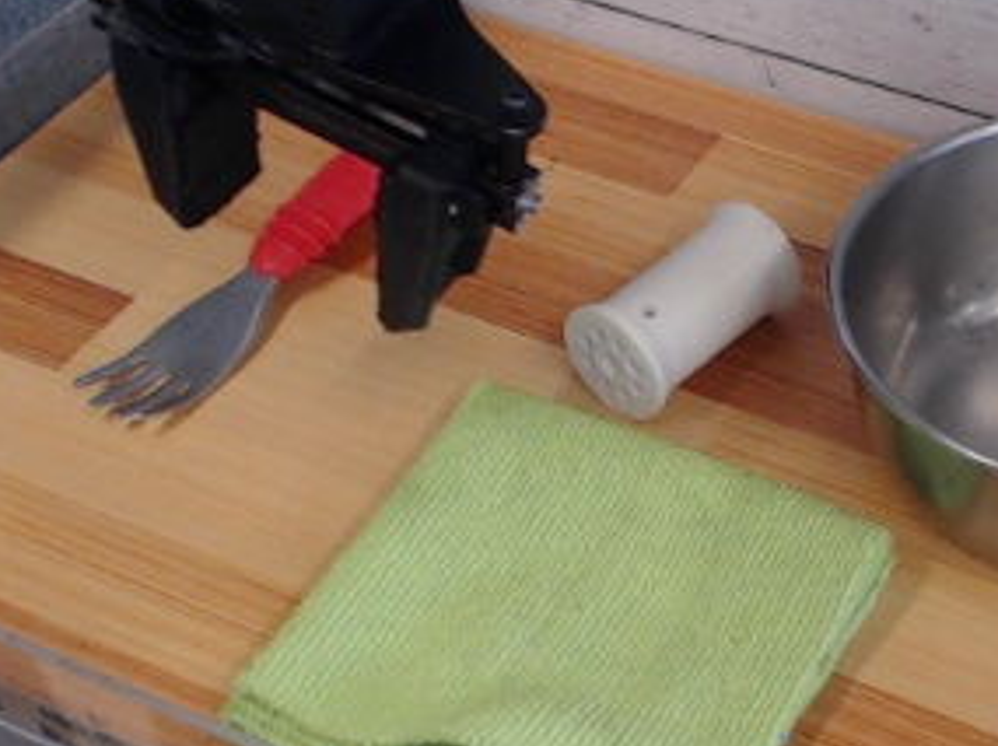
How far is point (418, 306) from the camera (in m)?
0.440
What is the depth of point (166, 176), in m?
0.449
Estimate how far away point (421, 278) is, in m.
0.432
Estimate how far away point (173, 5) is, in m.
0.422
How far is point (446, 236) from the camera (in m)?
0.420
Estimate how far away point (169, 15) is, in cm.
42.4
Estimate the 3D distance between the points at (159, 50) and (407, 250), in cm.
6.3
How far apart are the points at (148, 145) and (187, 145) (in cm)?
0.8
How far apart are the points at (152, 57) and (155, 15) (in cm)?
0.9
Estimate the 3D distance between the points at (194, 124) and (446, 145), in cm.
6.6
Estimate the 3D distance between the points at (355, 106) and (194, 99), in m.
0.040
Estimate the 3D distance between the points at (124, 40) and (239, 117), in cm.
4.1
